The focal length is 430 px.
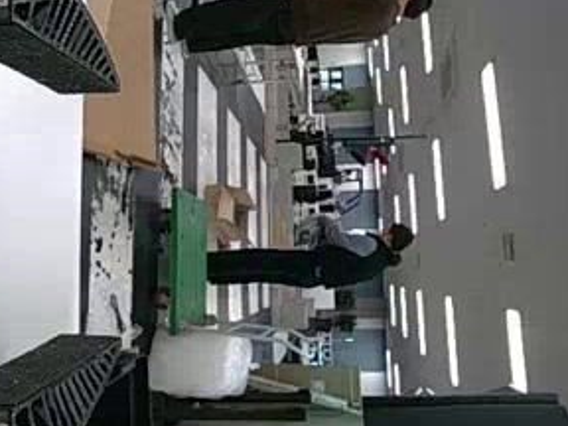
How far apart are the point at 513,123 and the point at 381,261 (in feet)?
6.663

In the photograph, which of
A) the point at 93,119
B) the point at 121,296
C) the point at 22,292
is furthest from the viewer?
the point at 121,296

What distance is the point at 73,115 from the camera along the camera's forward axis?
1.939 ft

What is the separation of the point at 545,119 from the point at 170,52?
2858mm

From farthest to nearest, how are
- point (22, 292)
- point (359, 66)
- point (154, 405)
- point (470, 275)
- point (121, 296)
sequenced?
point (359, 66)
point (470, 275)
point (154, 405)
point (121, 296)
point (22, 292)

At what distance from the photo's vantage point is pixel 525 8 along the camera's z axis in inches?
140.95

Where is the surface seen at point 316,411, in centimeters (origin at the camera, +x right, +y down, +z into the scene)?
(20.8, 128.8, 278.0)

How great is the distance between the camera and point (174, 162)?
295.9 centimetres

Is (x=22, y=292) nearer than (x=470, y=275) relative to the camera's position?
Yes

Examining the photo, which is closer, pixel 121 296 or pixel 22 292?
pixel 22 292

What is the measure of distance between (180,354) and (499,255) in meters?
3.392

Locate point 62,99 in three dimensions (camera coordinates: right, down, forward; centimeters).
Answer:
(-29.8, -15.3, 56.7)

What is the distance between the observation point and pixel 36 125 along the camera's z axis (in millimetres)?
515

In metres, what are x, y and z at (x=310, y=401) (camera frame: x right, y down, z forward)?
(0.165, 1.185, 2.693)

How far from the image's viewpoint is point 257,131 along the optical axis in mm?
6249

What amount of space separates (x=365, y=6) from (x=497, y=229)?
9.028 ft

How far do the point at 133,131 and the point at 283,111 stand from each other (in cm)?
573.4

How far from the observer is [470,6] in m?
4.900

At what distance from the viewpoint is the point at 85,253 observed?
6.164 ft

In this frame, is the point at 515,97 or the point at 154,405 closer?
the point at 154,405

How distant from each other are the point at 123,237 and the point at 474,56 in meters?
4.400

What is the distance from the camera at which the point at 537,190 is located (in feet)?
11.392

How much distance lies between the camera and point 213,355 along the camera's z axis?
2.280 m
